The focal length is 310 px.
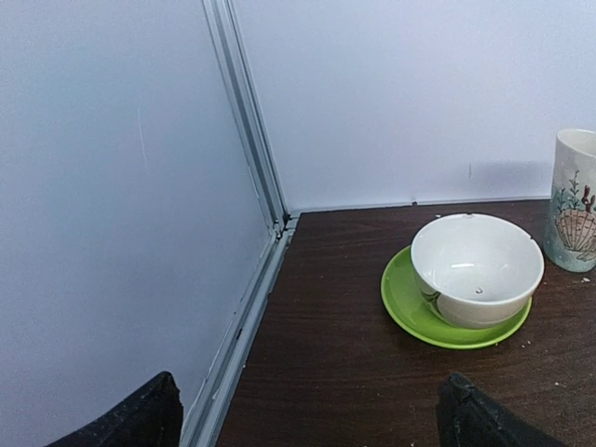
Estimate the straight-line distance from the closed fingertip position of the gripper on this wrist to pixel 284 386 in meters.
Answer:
0.172

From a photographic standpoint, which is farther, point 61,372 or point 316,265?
point 316,265

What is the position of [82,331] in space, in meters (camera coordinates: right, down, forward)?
(-0.155, 0.069, 0.172)

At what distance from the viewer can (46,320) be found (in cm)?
14.5

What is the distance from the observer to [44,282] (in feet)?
0.487

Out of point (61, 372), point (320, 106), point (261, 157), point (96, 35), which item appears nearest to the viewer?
point (61, 372)

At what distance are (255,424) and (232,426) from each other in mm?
20

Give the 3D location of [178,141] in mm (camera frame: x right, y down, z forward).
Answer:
(-132, -95, 298)

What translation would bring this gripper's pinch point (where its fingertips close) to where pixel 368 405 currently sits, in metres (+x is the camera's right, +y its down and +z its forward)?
(0.048, 0.082, 0.123)

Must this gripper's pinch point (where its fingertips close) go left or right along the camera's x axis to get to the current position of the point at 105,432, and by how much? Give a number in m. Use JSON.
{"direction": "left", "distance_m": 0.049}

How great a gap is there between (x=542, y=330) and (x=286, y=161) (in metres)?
0.413

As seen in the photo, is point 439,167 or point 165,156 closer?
point 165,156

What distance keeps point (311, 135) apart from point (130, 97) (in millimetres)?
278

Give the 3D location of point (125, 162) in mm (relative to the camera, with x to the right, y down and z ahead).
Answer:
(-149, -58, 226)

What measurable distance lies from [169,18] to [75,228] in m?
0.250

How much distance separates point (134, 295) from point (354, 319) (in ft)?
0.662

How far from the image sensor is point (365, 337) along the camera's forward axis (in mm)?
273

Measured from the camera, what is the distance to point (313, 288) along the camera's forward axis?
342mm

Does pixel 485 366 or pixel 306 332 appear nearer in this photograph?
pixel 485 366

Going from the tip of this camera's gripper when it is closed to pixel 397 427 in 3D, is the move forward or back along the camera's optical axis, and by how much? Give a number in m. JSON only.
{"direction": "forward", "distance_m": 0.101}

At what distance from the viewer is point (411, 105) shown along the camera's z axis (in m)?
0.398

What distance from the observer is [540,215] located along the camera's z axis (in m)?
0.357

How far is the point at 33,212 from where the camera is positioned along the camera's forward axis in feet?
0.472

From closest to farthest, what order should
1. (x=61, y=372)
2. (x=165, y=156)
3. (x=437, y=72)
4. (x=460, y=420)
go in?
(x=460, y=420)
(x=61, y=372)
(x=165, y=156)
(x=437, y=72)

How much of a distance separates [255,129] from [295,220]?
0.154 m

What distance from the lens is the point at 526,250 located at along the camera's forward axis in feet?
0.751

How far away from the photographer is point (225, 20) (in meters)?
0.357
